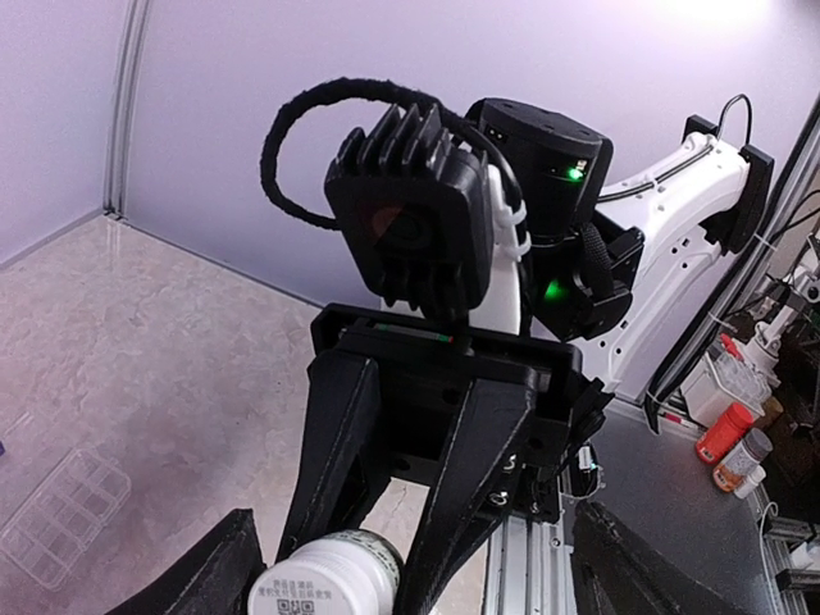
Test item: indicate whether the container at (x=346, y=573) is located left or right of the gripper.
left
